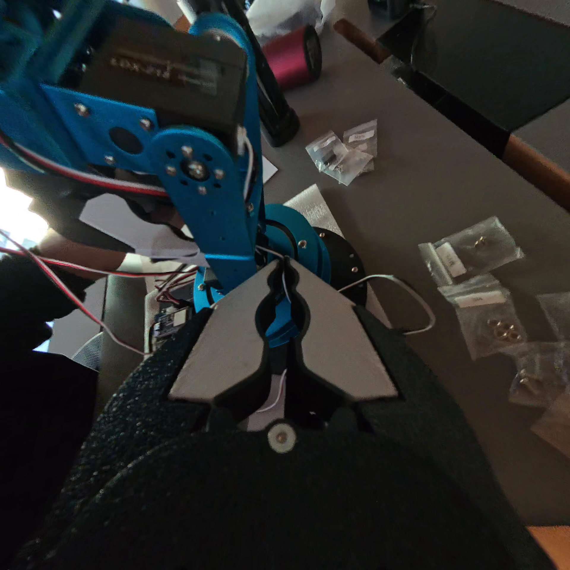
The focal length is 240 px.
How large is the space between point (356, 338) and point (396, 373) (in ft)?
0.05

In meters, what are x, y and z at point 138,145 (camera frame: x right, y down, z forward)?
(-0.043, -0.041, 0.070)

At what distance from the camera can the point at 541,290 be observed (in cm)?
16.7

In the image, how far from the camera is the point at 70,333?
1198mm

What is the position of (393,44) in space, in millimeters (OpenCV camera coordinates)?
(145, -322, 319)

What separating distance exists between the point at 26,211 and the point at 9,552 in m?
2.56

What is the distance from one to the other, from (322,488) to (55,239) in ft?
1.17

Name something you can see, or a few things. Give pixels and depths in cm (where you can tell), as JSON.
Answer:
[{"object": "black disc", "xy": [348, 256], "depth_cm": 23.4}, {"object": "thin white wire", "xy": [285, 288]}, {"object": "black servo", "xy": [160, 64], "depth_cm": 6.8}, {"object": "grey table", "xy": [432, 191], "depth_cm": 22.9}]

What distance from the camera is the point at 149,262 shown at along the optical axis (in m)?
0.37

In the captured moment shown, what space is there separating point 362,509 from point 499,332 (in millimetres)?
186

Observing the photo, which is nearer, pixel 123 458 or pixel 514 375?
pixel 123 458

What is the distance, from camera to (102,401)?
354 mm

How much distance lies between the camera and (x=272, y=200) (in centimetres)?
32.9

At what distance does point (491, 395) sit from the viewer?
0.16m

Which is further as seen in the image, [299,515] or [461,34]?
[461,34]

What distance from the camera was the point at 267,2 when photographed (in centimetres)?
40.3

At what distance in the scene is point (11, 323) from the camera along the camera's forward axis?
30.9 cm

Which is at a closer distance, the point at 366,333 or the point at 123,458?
the point at 123,458
